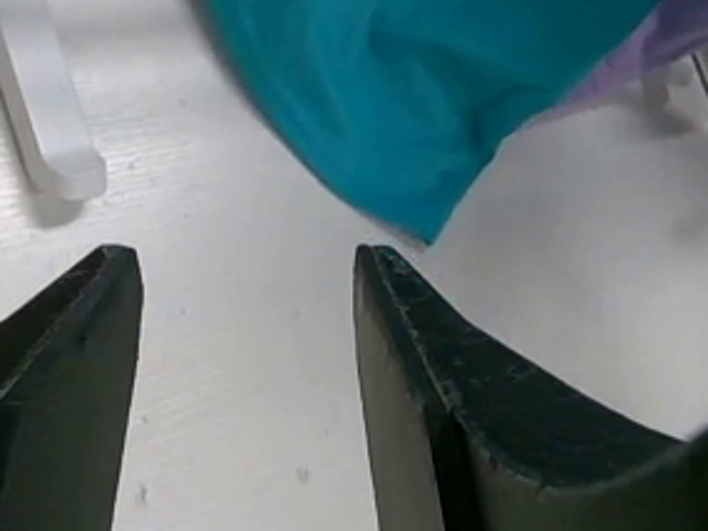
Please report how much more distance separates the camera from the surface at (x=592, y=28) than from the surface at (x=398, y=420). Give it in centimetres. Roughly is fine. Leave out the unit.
48

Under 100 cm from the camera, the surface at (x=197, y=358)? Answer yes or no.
Yes.

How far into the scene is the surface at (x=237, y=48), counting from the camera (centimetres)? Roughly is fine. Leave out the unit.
55

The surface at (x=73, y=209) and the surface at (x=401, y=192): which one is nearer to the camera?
surface at (x=73, y=209)

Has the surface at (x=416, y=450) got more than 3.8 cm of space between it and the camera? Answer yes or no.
Yes.

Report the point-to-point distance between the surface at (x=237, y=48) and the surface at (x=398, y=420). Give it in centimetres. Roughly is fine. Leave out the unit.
47

